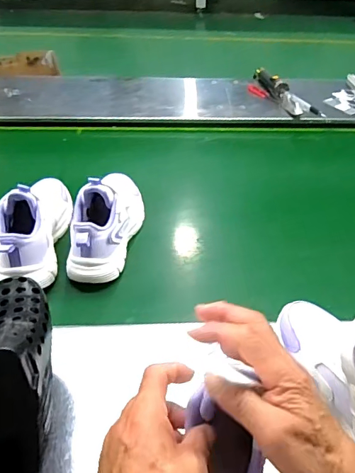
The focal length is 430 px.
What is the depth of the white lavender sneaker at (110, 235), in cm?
66.0
